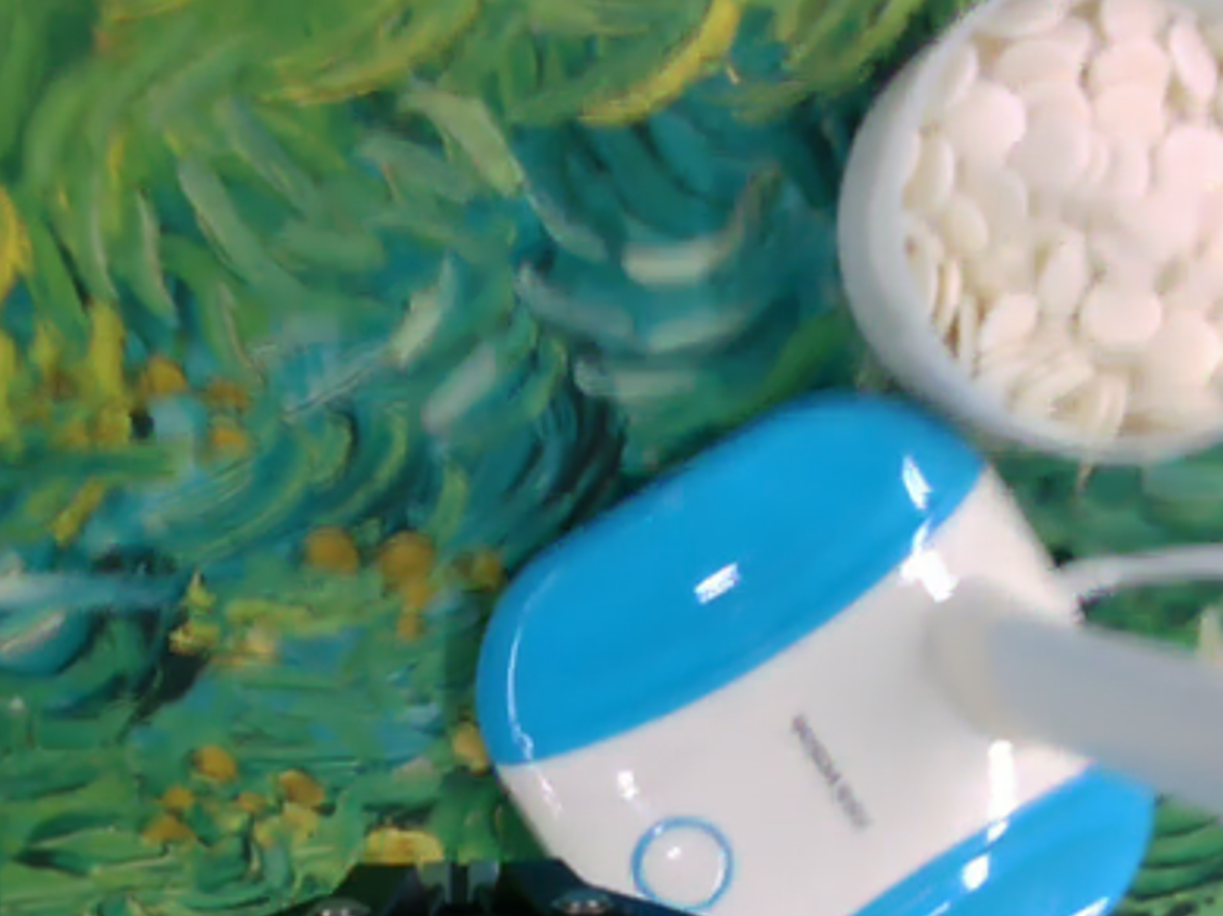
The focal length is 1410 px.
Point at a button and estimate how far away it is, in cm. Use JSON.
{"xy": [685, 864], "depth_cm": 38.1}
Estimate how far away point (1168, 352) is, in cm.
37.0
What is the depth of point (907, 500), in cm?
38.4
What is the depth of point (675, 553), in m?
0.382
